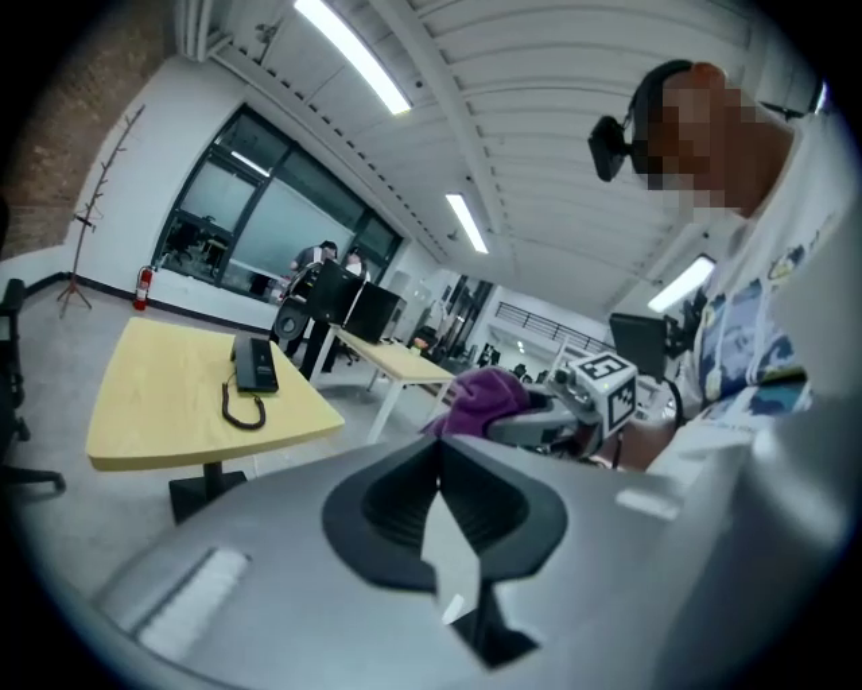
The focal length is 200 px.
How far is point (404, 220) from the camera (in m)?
3.281
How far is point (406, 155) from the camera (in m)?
1.894
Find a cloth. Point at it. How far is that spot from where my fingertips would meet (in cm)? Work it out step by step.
Where the fingertips would meet: at (446, 432), depth ≈ 11.0 cm
Cloth: at (488, 396), depth ≈ 19.3 cm
Ahead = object depth − fingertip depth = 19.3 − 11.0 = 8.3 cm
Right of the fingertips ≈ 4.8 cm
Down from the fingertips ≈ 0.4 cm
Total distance = √(ahead² + right² + down²) = √(8.3² + 4.8² + 0.4²) = 9.6 cm
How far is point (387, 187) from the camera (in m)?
2.704
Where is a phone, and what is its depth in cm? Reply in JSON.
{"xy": [252, 365], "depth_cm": 43.8}
